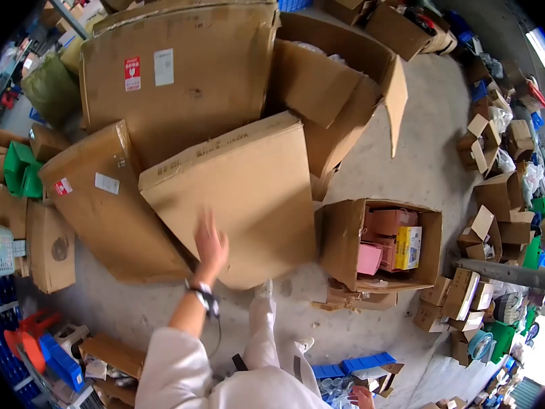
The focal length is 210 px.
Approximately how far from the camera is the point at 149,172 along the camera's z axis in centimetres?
58.1

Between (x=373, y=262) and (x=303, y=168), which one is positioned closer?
(x=303, y=168)

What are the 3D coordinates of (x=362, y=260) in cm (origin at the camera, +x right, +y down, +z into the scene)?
(43.4, 26.9, 91.9)

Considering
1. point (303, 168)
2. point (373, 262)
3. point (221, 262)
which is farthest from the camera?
point (373, 262)

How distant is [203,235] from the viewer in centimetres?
56.7

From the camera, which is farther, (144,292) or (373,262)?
(144,292)

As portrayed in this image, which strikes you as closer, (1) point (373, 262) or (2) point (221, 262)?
(2) point (221, 262)

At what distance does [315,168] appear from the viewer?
0.78m

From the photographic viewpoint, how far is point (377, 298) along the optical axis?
3.254 ft

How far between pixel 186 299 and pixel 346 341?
1.25 meters

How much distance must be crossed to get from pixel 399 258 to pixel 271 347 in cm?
71.9

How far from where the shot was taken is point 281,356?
3.717ft

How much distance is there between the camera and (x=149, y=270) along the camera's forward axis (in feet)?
3.32

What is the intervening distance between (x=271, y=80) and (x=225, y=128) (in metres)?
0.23

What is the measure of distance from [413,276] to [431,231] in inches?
10.19

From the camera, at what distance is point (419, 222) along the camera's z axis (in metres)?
0.89

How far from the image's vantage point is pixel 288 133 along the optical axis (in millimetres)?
614

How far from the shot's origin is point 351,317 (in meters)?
1.17

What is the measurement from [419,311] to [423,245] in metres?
0.79

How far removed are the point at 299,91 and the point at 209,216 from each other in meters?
0.46

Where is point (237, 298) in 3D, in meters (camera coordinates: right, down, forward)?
(-0.217, 0.573, 1.176)

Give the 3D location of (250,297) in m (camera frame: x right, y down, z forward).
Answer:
(-0.136, 0.553, 1.161)

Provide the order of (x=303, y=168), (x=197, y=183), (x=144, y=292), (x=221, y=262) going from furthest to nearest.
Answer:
(x=144, y=292) > (x=303, y=168) > (x=197, y=183) > (x=221, y=262)
